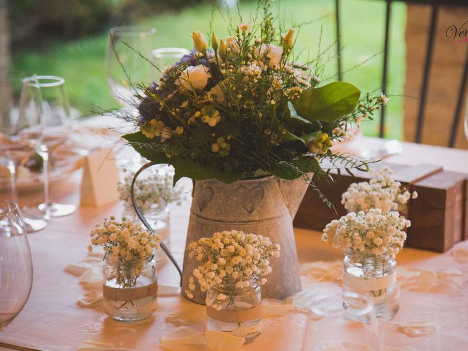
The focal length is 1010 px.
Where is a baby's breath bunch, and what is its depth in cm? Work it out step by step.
Position in the image: (231, 259)
Edges: (192, 272), (279, 248)
Size in pixels = √((279 − 192)² + (272 − 248)²) = 90 px
True size ≈ 9.6 cm
Distance = focal length × true size ÷ size in pixels = 1010 × 9.6 ÷ 90 = 107.7 cm
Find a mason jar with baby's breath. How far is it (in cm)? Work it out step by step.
Position in the image: (369, 256)
Edges: (363, 212), (384, 319)
Size in pixels = √((384 − 363)² + (319 − 212)²) = 109 px
True size ≈ 12.4 cm
Distance = focal length × true size ÷ size in pixels = 1010 × 12.4 ÷ 109 = 114.9 cm
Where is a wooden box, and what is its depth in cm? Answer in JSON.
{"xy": [423, 212], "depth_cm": 134.8}
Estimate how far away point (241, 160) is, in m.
1.13
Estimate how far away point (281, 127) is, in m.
1.11
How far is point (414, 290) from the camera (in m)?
1.24
